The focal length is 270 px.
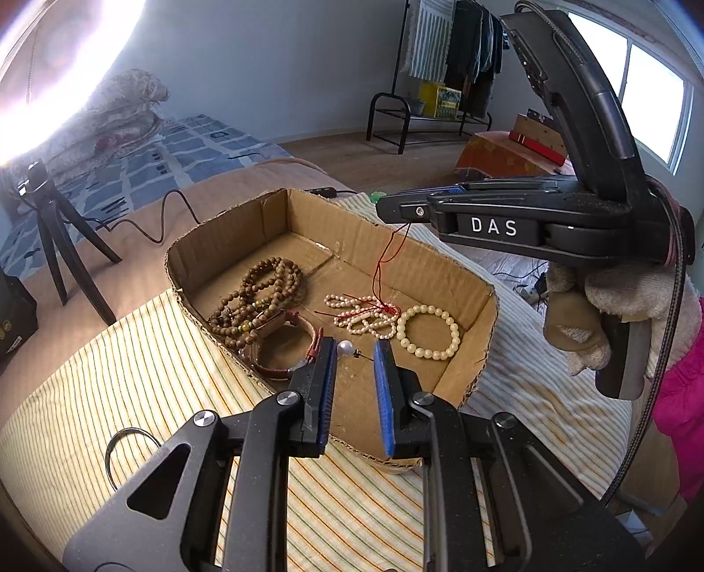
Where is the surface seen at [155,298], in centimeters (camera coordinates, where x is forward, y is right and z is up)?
(23.8, -21.4, -2.2)

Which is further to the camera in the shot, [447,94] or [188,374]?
[447,94]

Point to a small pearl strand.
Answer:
[361, 314]

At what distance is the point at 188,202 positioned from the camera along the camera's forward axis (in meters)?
0.386

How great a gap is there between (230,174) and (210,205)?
0.124 meters

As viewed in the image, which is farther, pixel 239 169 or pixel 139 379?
pixel 239 169

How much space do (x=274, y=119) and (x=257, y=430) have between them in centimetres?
182.6

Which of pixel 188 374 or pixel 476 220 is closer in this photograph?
pixel 476 220

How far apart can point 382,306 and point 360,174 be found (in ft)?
3.969

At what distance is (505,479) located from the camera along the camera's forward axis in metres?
0.046

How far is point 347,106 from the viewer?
5.716 feet

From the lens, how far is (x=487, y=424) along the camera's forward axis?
0.228 ft

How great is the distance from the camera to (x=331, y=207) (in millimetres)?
283

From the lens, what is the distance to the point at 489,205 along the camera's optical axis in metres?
0.086

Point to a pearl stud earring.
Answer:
[346,349]

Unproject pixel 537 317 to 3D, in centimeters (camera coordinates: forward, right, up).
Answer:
(28.7, 23.8, -5.1)

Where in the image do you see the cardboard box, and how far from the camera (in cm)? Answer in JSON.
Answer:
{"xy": [489, 303], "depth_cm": 21.3}

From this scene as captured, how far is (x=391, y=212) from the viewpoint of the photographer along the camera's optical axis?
0.170 m

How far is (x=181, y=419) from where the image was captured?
0.530 feet

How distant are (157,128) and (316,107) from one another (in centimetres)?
119.3

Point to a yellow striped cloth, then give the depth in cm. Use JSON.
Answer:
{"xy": [132, 374], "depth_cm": 17.6}

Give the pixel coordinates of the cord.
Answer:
(387, 259)
